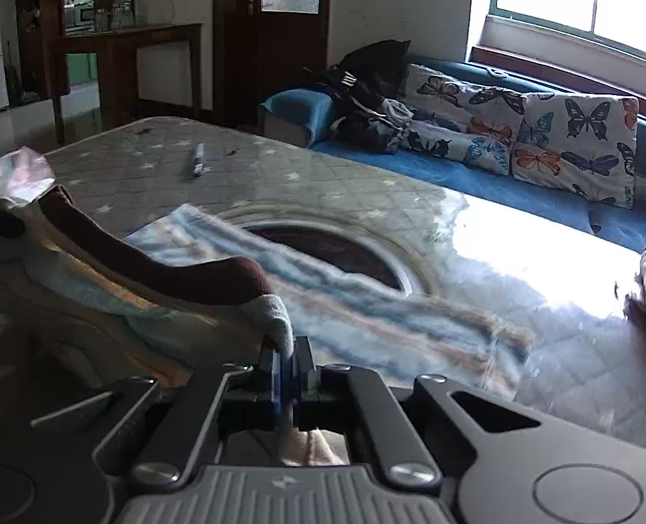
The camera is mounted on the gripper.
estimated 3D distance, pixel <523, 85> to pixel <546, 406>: 1883 mm.
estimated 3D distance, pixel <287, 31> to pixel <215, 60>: 567 mm.
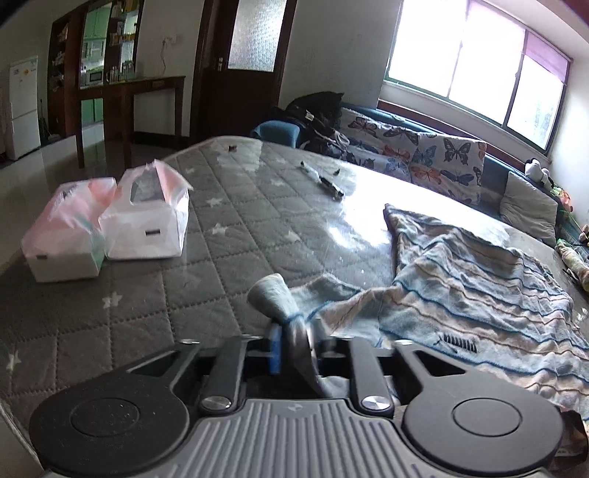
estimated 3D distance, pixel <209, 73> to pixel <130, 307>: 2769 mm.
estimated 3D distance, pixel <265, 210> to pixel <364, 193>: 216 mm.
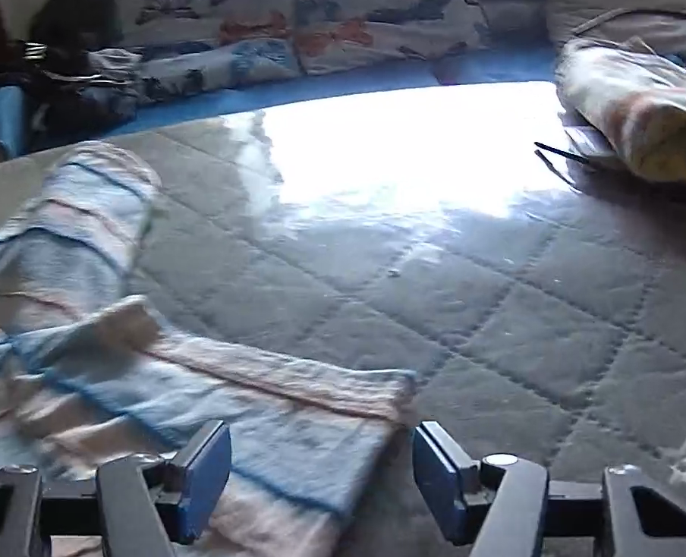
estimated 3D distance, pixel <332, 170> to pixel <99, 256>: 150 mm.
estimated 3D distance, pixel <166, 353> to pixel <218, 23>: 1644 mm.
